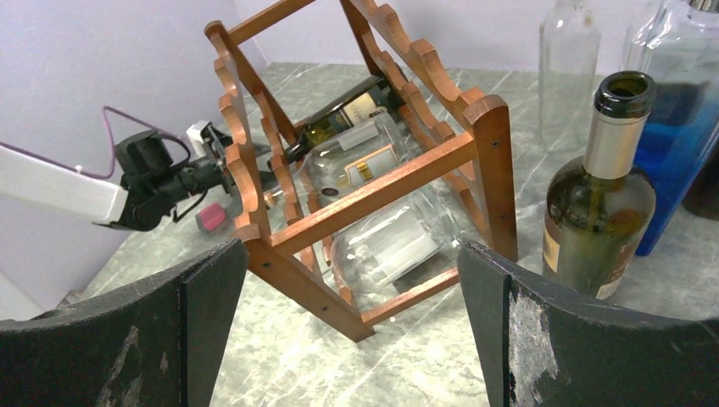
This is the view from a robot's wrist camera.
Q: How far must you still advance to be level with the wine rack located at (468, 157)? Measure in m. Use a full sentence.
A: For the fingertips to be even with the wine rack located at (468, 157), the arm must advance 0.131 metres.
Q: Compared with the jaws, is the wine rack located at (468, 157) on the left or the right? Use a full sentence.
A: To grasp the wine rack located at (468, 157), the jaws have to slide right.
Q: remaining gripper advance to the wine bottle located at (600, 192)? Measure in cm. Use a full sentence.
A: Only counting the approach direction, the wine bottle located at (600, 192) is forward of the fingertip plane by 9.2 centimetres.
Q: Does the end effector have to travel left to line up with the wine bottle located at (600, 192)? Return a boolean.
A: false
